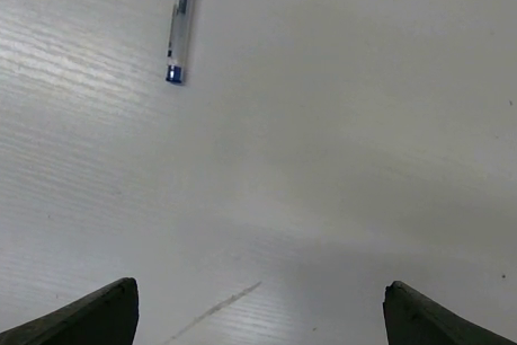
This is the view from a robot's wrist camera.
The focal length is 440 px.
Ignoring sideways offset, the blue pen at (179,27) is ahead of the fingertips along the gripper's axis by 14.3 cm.
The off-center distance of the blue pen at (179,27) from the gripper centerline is 4.5 cm left.
